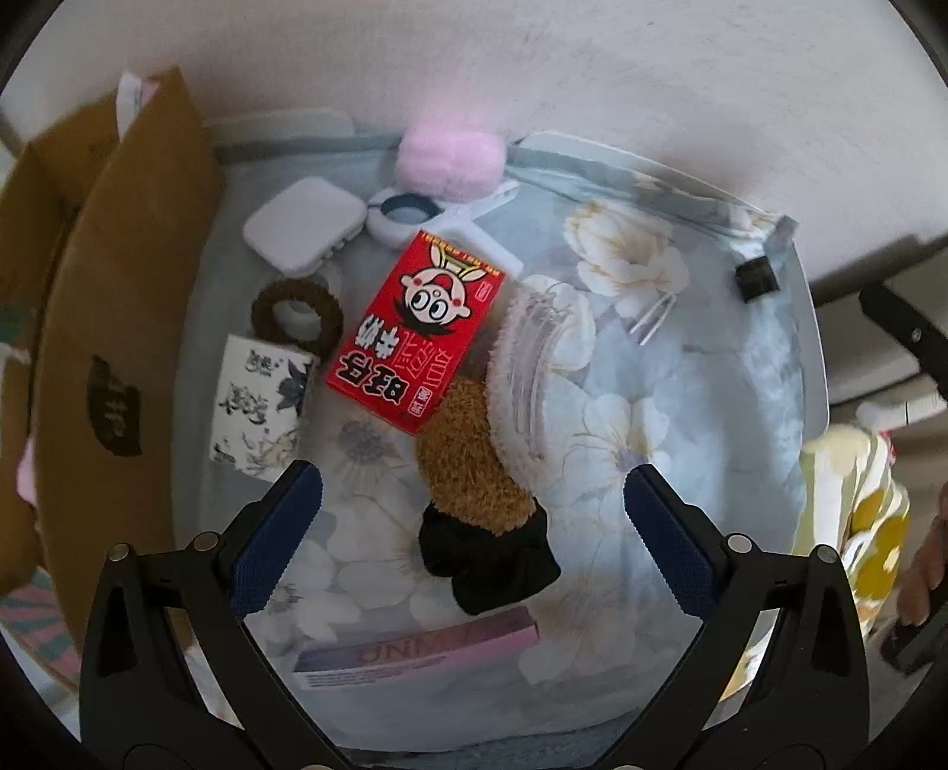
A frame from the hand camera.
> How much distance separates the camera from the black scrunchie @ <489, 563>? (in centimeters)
14.1 cm.
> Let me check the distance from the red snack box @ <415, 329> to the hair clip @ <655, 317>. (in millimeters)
142 mm.
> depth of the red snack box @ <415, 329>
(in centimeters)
15.3 cm.
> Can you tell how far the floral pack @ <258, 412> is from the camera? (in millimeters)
137 mm.
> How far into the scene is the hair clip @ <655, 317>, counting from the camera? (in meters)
0.198 m.
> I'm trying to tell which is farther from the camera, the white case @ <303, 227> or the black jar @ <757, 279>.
The black jar.
